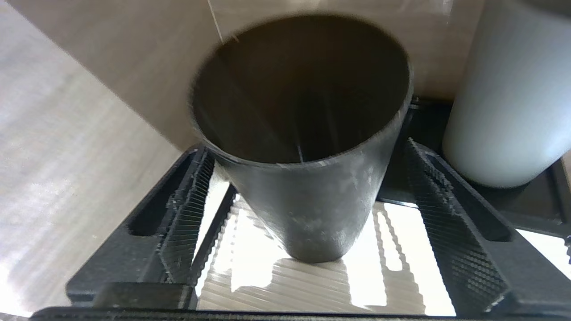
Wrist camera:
The surface at column 419, row 117 — depth? Answer: Around 22.2 centimeters
The surface at column 165, row 24 — depth? Answer: Around 20.4 centimeters
Tell me the distance from the viewpoint to the surface at column 501, row 194. Answer: Around 17.7 centimeters
